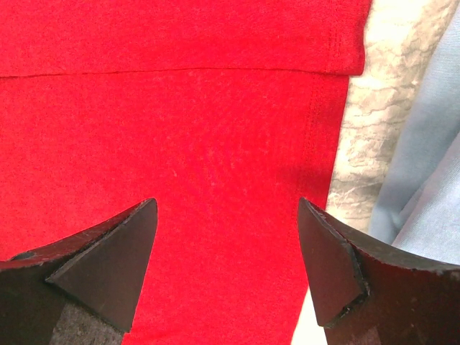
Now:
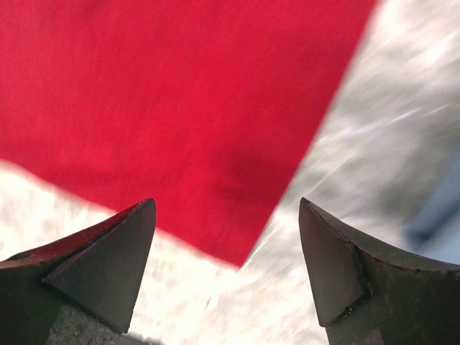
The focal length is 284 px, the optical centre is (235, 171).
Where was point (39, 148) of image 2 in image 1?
hidden
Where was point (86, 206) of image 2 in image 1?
hidden
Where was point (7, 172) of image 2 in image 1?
hidden
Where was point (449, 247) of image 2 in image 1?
hidden
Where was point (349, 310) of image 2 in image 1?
on the gripper
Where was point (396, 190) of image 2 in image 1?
hidden
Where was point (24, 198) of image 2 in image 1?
hidden
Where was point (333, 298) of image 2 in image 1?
on the gripper
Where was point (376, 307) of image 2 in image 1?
on the gripper
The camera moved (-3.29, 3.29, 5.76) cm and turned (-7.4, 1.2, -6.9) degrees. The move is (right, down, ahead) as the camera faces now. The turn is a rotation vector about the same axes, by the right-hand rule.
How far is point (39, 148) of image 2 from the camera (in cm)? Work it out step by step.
Same point in image 1: hidden, so can't triangulate
Depth by eye: about 21.3 cm
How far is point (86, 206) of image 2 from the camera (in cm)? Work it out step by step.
Same point in image 1: hidden, so can't triangulate
Depth by eye: about 22.6 cm
